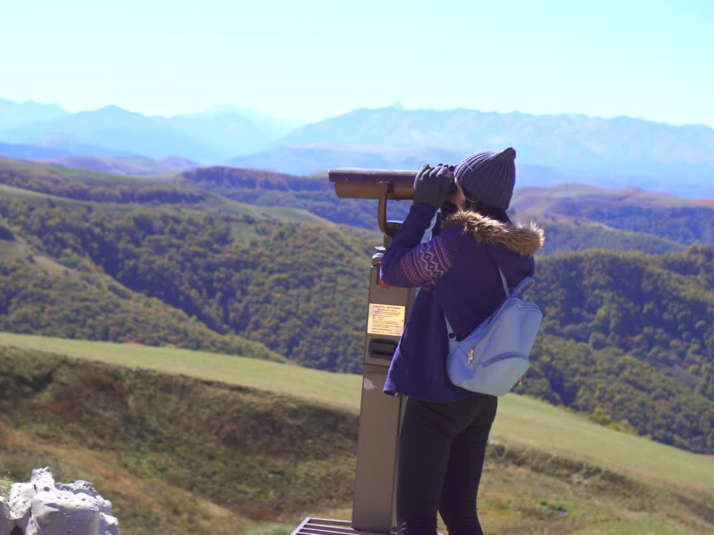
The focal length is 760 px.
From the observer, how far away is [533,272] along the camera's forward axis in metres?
2.81

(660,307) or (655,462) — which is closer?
(655,462)

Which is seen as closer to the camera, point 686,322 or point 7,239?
point 7,239

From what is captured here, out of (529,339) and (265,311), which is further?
(265,311)

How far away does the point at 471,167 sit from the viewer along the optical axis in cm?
272

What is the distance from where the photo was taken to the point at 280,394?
1276cm

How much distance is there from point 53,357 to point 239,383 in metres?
3.08

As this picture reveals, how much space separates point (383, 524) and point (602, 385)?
197ft

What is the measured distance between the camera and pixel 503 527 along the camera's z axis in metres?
7.81

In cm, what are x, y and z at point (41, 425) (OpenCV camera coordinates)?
(-446, 223, 1062)

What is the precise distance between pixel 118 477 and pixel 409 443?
304 inches

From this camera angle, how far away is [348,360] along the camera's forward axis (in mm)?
58841

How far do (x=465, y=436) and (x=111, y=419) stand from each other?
9536 millimetres

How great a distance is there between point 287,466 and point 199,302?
5939 cm

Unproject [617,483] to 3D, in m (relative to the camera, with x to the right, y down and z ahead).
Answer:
(3.85, 3.19, 11.24)

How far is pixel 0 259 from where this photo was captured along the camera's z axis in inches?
2227

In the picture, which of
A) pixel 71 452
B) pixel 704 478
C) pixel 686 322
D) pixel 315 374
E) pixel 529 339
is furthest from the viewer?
pixel 686 322

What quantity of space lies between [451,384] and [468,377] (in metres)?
0.08

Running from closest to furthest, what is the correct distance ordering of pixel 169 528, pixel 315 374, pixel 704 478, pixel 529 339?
pixel 529 339, pixel 169 528, pixel 704 478, pixel 315 374

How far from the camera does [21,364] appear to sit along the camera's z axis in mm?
11861

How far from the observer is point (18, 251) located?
194 ft

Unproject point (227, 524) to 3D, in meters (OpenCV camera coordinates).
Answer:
(-1.53, 3.04, 8.90)

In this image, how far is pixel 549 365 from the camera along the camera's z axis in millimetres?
60280
